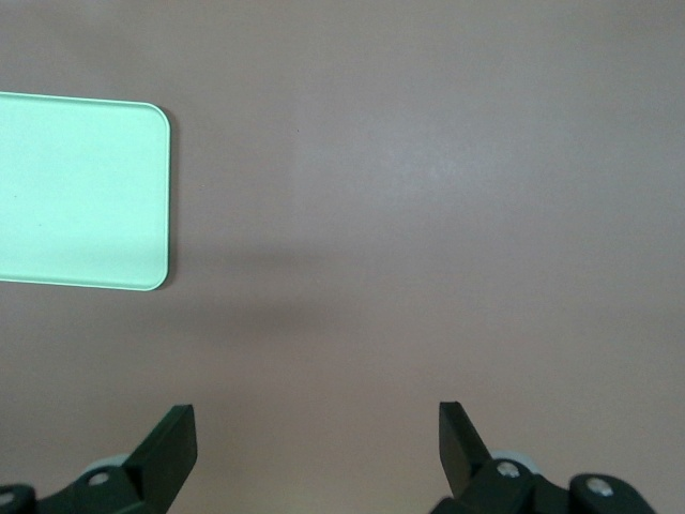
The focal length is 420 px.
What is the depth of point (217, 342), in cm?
62.5
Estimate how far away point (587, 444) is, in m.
0.643
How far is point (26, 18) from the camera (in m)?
0.565
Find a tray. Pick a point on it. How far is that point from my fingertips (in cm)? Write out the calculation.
Where the fingertips would meet: pixel (317, 409), depth: about 16.4 cm
Tray: pixel (84, 163), depth: about 58.7 cm
Ahead = object depth - fingertip depth = 58.7 - 16.4 = 42.3 cm
Right of the fingertips: about -36.3 cm
Down from the fingertips: about -19.6 cm
Straight-line distance = sqrt(ahead^2 + right^2 + down^2) = sqrt(42.3^2 + (-36.3)^2 + (-19.6)^2) = 59.1 cm
